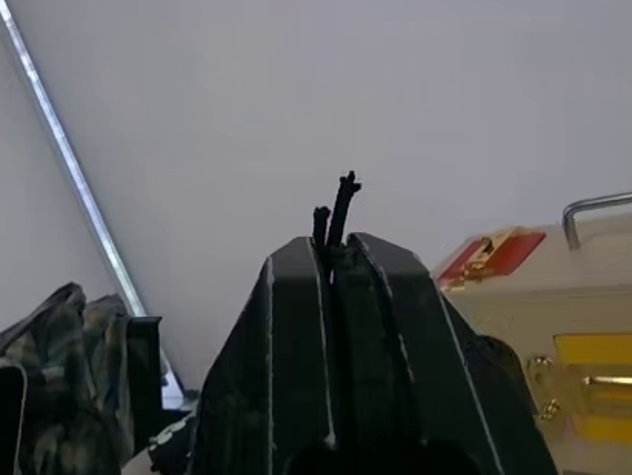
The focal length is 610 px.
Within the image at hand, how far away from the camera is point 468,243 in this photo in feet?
1.503

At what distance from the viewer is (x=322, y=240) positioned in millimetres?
98

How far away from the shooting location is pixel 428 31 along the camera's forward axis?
66.2 cm

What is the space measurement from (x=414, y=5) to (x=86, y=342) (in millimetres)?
657

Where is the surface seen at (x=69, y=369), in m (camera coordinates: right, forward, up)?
(-0.363, 0.876, -0.196)

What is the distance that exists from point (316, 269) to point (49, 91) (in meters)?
1.097

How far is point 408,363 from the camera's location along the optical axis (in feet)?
0.213

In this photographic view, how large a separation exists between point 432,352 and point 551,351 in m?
0.330

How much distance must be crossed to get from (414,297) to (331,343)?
12 mm

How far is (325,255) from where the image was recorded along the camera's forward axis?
90mm

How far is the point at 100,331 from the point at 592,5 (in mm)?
761

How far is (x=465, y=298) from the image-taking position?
0.393m

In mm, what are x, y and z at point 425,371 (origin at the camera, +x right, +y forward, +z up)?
(11, 65, -14)

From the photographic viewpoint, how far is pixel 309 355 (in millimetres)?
67

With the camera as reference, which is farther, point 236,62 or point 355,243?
point 236,62

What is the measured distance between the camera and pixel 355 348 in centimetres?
6.8

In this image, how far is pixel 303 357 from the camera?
6.7 cm

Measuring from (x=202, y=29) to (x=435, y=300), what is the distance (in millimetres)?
825

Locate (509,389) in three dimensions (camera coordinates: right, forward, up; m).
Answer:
(0.021, 0.068, -0.016)
